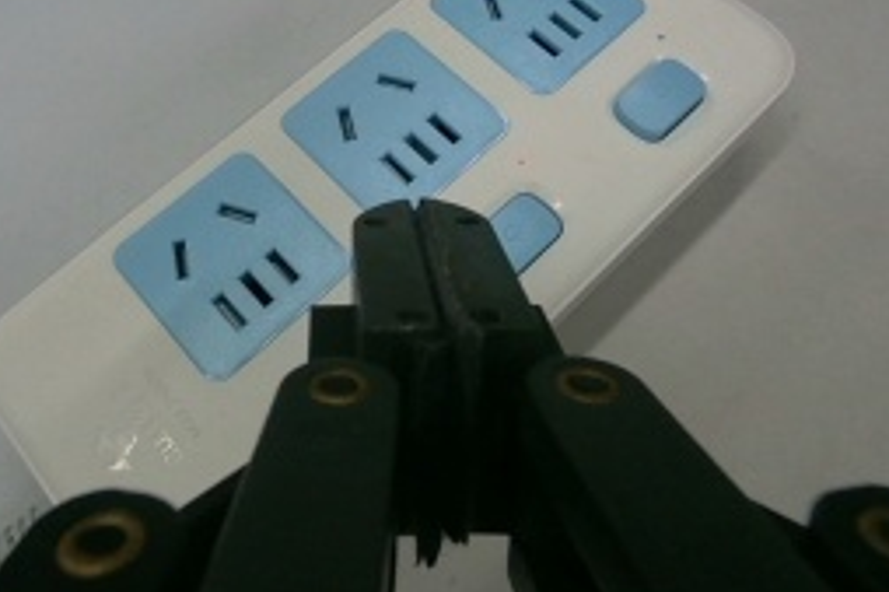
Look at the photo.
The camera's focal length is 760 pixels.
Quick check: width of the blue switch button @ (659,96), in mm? I'd say 12 mm.
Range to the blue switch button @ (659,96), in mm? Roughly 151 mm.
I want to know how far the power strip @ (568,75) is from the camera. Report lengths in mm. I'd estimate 156 mm.
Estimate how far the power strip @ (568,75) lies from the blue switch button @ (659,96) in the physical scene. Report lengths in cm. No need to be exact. About 2 cm.
